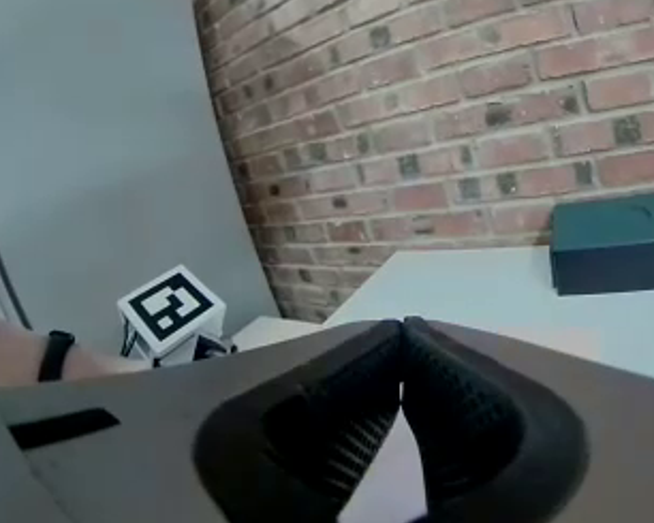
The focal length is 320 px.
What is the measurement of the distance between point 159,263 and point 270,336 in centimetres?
28.7

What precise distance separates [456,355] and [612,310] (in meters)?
0.356

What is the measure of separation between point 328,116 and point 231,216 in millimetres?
348

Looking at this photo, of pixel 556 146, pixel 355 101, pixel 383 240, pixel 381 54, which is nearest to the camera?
pixel 556 146

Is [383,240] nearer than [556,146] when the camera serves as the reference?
No

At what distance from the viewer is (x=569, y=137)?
1.196 feet

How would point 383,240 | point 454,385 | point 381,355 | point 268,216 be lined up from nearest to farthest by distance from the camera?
point 454,385 → point 381,355 → point 383,240 → point 268,216

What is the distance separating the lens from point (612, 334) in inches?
10.80

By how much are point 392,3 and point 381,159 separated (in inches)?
11.41

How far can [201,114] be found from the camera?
69.6 cm

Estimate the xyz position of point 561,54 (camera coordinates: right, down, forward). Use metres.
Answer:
(0.329, -0.279, 0.309)

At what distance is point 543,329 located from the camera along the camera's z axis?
33.3 centimetres

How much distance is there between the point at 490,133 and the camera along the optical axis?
436 mm

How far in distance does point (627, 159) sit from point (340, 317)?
0.503 meters

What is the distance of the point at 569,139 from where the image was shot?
0.366 meters

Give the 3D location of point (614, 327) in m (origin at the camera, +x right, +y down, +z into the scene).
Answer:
(0.303, 0.097, 0.279)

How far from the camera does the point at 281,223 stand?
84.7 centimetres

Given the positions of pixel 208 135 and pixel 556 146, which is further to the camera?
pixel 208 135

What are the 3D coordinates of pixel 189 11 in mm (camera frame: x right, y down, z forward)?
(-367, -557, 610)

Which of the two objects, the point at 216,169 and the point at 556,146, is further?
the point at 216,169

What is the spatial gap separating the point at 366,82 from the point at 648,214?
50.9 centimetres

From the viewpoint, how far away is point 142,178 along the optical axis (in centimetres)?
61.8

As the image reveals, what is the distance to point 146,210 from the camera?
0.635 m
